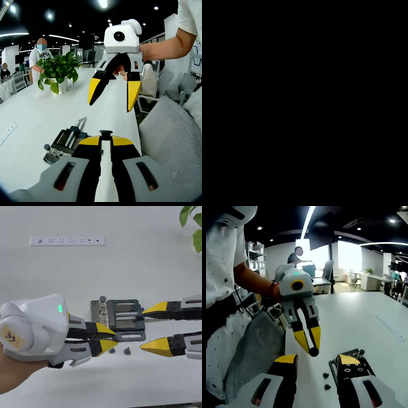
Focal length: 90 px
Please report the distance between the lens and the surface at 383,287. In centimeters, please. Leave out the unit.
260.7
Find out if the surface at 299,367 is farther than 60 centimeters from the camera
no
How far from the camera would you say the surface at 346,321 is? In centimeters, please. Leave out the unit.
46.7
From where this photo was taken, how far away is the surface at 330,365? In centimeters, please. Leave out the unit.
25.1
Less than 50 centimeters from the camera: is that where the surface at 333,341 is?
yes
